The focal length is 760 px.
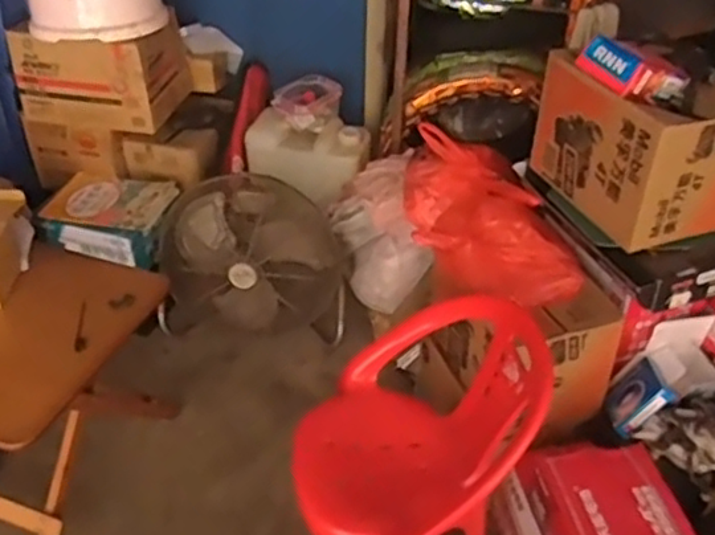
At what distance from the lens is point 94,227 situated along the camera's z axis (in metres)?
2.059

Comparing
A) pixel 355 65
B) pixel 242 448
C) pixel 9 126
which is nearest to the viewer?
pixel 242 448

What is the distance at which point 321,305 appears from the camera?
2112 mm

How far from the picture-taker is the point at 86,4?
1.921m

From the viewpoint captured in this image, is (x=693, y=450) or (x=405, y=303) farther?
(x=405, y=303)

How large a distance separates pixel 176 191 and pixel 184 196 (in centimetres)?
5.3

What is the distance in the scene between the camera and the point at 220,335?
215.2 centimetres

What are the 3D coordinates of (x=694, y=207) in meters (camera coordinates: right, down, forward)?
(0.660, -0.118, 1.497)

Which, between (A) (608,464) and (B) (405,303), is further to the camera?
(B) (405,303)

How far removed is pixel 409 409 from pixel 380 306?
49.5 cm

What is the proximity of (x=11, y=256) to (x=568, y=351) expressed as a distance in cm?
118.4

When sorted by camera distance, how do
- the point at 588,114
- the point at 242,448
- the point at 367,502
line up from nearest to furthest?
the point at 367,502 < the point at 588,114 < the point at 242,448

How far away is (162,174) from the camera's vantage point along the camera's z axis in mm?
2259

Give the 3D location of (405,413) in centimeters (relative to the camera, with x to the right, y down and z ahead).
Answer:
(10.0, 30.2, 157.8)

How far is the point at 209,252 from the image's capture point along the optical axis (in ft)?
6.499

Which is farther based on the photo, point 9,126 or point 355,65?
point 355,65

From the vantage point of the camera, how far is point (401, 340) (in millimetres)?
1581

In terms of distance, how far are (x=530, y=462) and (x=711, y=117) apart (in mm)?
766

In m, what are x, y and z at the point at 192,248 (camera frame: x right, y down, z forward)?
(-0.436, -0.051, 2.019)

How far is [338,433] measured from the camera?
4.895 ft

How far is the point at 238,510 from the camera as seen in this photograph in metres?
1.761

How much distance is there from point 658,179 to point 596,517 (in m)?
0.621

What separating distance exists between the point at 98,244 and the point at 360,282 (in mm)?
708
